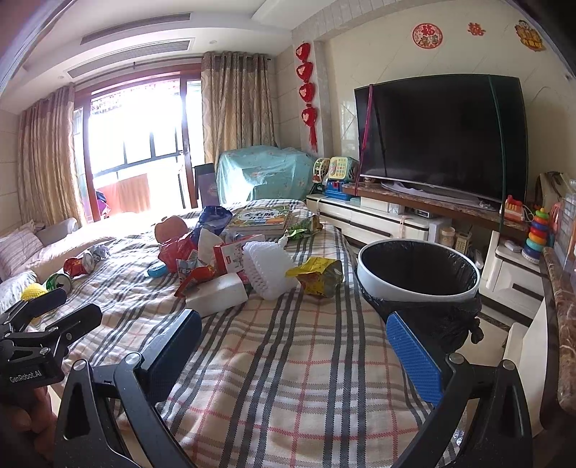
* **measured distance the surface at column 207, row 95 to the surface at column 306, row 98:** 1.20 metres
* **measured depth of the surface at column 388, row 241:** 0.39 metres
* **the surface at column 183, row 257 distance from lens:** 0.37 metres
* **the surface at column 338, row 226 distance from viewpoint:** 1.68 metres
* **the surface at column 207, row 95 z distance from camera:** 2.03 metres
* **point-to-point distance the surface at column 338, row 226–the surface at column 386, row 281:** 1.33 metres
